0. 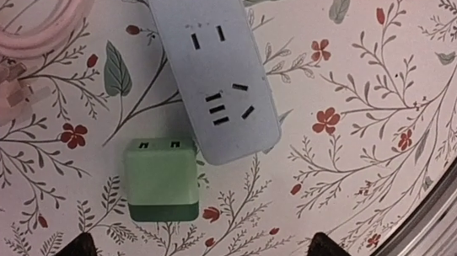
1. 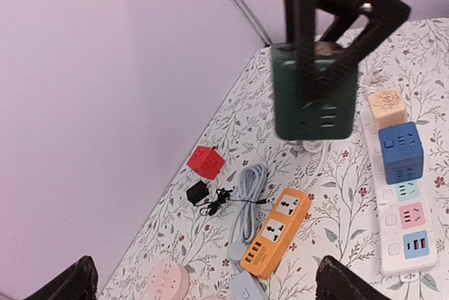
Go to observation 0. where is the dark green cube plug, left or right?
left
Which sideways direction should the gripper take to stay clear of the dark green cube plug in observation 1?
left
